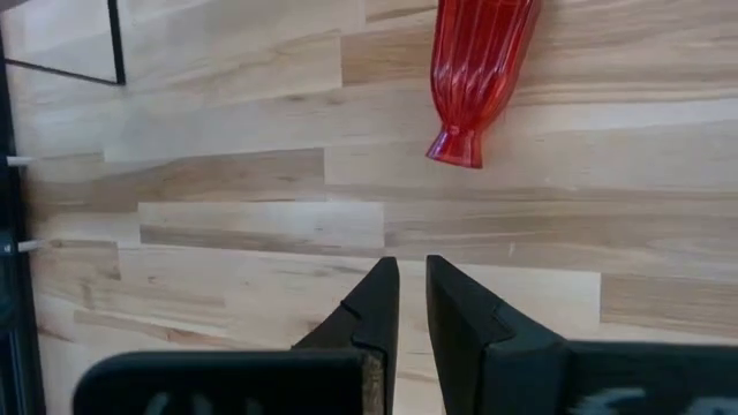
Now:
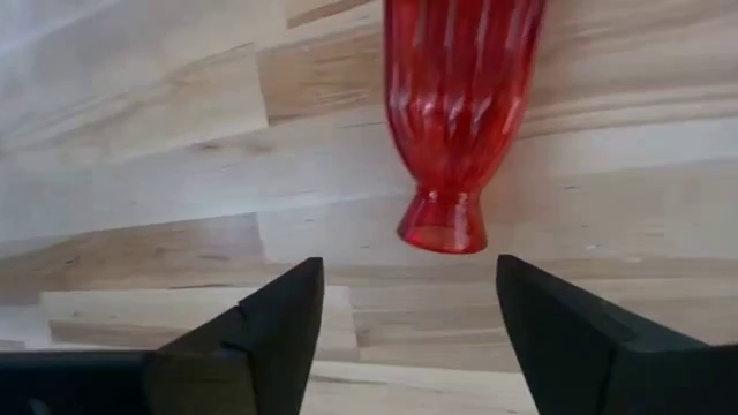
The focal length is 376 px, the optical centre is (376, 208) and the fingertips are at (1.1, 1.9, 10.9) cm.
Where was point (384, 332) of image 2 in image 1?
[404, 236]
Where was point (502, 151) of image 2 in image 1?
[498, 107]
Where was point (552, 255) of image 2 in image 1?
[523, 184]
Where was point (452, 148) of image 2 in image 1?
[468, 100]
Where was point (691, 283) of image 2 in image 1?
[607, 205]
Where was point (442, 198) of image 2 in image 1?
[458, 132]
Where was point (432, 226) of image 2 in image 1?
[451, 149]
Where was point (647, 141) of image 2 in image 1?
[589, 113]
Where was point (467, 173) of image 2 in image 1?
[476, 119]
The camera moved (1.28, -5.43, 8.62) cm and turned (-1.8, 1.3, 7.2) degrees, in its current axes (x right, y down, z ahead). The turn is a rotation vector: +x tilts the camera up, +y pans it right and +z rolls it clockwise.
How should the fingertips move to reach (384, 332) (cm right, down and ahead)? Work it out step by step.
In image 1: (404, 236)
Lens distortion: small
Corrected for the turn = (404, 236) rotated by (1.8, -1.3, -7.2) degrees = (398, 221)
Shift in y = 221 - 332 = -111 px
Pixels from centre = 221 - 208 = 13 px
Depth = (focal length * move down - pixels from centre * move ahead) / shift = (376 * (-5.43) - 13 * 8.62) / (-111) = (-2041.68 - 112.06) / (-111) = -2153.74 / (-111) = 19.4 cm
Right of the camera = (x - centre x) * depth / focal length = (384 - 376) * 19.4 / 376 = 0.4 cm
Down from the camera = (y - centre y) * depth / focal length = (332 - 208) * 19.4 / 376 = 6.4 cm
Offset = (right, down, depth) - fingertips = (0.4, 6.4, 19.4) - (1.1, 1.9, 10.9) = (-0.7, 4.5, 8.5) cm
Would the fingertips close on that exact spot? no
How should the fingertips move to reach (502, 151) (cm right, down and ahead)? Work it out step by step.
In image 1: (498, 107)
Lens distortion: small
Corrected for the turn = (498, 107) rotated by (1.8, -1.3, -7.2) degrees = (475, 81)
Shift in y = 81 - 151 = -70 px
Pixels from centre = 81 - 208 = -127 px
Depth = (focal length * move down - pixels from centre * move ahead) / shift = (376 * (-5.43) - (-127) * 8.62) / (-70) = (-2041.68 - (-1094.74)) / (-70) = -946.94 / (-70) = 13.5 cm
Right of the camera = (x - centre x) * depth / focal length = (502 - 376) * 13.5 / 376 = 4.5 cm
Down from the camera = (y - centre y) * depth / focal length = (151 - 208) * 13.5 / 376 = -2.0 cm
Offset = (right, down, depth) - fingertips = (4.5, -2.0, 13.5) - (1.1, 1.9, 10.9) = (3.4, -3.9, 2.6) cm
Would the fingertips close on that exact spot? no
